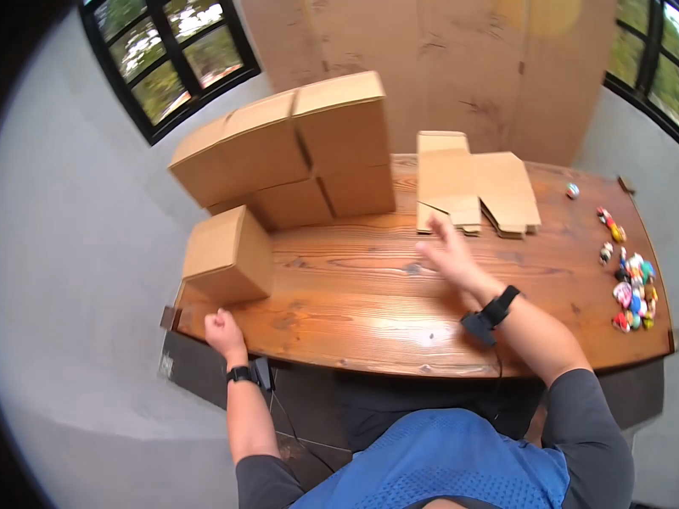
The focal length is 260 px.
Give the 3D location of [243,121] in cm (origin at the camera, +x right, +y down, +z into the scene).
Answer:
(-19.6, -26.0, 44.2)

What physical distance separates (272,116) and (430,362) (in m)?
0.528

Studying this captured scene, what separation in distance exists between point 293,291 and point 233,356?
0.198m

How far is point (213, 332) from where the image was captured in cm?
48.6

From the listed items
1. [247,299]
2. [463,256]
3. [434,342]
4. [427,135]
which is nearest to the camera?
[463,256]

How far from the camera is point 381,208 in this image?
1.968ft

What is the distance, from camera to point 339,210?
62.2 centimetres

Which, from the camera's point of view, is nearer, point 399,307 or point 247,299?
point 399,307

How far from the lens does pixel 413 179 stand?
25.71 inches

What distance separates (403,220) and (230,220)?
1.292 feet

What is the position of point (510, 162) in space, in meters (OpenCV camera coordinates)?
(0.445, -0.257, 0.556)

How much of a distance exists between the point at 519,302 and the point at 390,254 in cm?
29.9

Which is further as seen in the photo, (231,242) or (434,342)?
(231,242)

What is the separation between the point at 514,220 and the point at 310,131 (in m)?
0.466

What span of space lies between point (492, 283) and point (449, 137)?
0.550 metres

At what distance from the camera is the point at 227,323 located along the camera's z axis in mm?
498

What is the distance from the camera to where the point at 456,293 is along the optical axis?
0.477 meters

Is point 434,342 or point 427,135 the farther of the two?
point 427,135

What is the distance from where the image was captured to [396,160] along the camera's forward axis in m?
0.706

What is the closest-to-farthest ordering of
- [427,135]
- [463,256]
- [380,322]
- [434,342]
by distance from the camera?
[463,256]
[434,342]
[380,322]
[427,135]

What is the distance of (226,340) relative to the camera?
0.485 metres

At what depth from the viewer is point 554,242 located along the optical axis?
17.67 inches

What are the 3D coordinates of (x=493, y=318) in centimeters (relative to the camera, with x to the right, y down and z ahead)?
(24.1, 10.1, 35.0)
